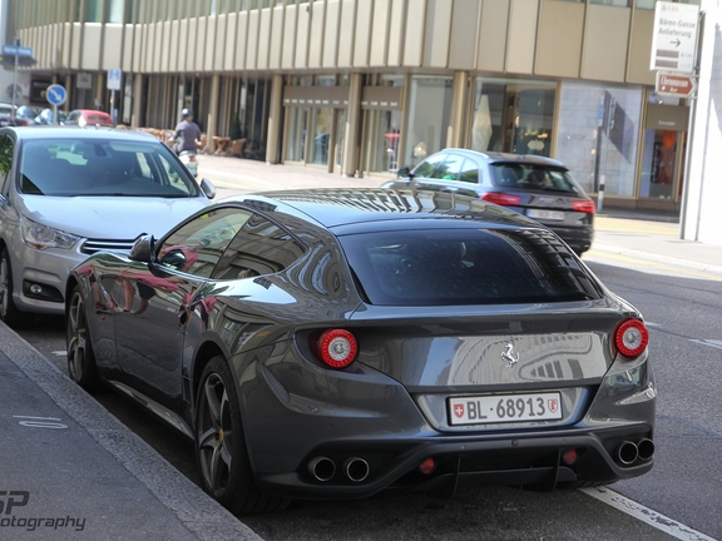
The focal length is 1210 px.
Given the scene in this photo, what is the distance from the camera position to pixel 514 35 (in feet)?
115

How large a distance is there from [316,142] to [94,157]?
117 ft

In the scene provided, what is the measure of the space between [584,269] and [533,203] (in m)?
11.6

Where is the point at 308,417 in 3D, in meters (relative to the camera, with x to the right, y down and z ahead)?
(-0.20, 0.56, 4.65)

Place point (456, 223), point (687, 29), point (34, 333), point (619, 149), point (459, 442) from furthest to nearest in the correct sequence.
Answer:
point (619, 149), point (687, 29), point (34, 333), point (456, 223), point (459, 442)

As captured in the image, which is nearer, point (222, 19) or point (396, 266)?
point (396, 266)

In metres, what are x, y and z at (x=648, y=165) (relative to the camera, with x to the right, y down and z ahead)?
(8.74, -3.18, 36.94)

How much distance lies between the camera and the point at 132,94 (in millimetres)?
65875

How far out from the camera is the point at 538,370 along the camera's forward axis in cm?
479

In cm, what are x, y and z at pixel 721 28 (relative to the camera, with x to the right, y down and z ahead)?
(740, -498, 2500)

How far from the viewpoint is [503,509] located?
17.9 ft

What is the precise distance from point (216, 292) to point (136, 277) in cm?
117

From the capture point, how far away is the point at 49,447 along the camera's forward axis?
5634mm

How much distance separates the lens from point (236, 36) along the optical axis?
49.7 meters

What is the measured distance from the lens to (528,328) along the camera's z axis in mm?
4788

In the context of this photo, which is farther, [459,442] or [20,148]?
[20,148]

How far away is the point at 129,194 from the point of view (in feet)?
34.2

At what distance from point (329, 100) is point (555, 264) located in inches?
1567

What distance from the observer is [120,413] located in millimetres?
7080

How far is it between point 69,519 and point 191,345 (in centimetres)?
112

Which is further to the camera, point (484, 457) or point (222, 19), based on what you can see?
point (222, 19)

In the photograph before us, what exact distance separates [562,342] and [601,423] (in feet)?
1.20

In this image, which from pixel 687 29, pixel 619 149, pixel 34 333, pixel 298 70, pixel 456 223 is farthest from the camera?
pixel 298 70
